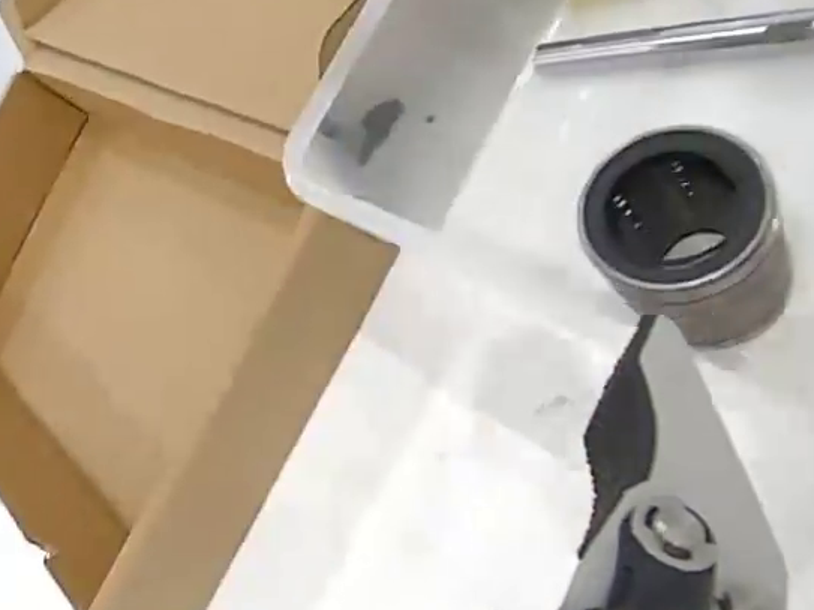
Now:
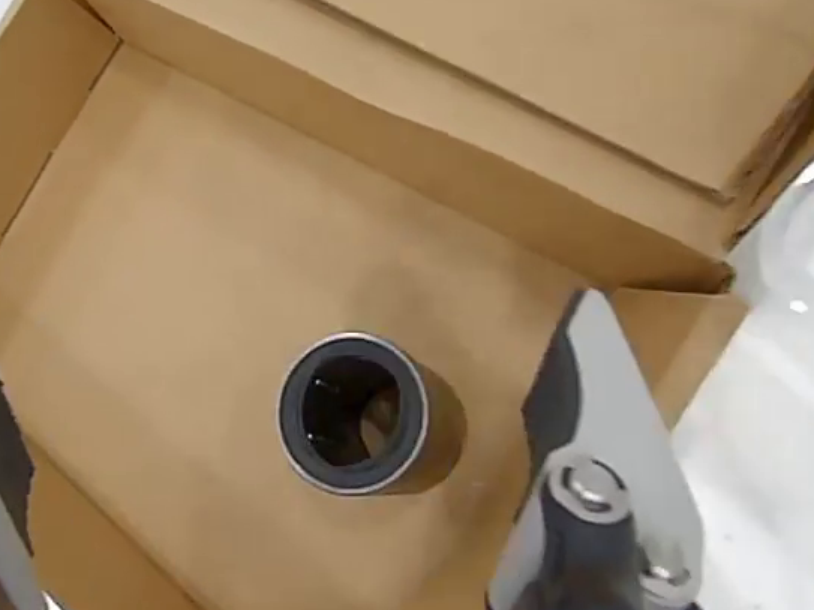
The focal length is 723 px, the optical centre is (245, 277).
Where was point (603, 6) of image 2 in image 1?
[282, 36]
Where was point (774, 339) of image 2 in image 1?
[441, 238]
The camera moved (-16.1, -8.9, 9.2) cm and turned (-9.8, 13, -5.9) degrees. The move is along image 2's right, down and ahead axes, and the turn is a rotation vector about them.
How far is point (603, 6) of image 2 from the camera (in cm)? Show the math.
Match in image 1: (282, 36)
Lens distortion: small
Without the rotation = (282, 36) rotated by (9.8, -13, 5.9) degrees = (147, -118)
Parallax in x = 147 − 603 = -456 px
Pixels from centre = 147 − 245 = -98 px
Depth = (focal length × move right − pixels from centre × move ahead) / parallax = (723 × (-16.1) − (-98) × 9.2) / (-456) = (-11640.3 − (-901.6)) / (-456) = -10738.7 / (-456) = 23.5 cm
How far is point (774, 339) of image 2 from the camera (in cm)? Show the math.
Match in image 1: (441, 238)
Lens distortion: too large to triangulate
Estimated depth ≈ 23.7 cm
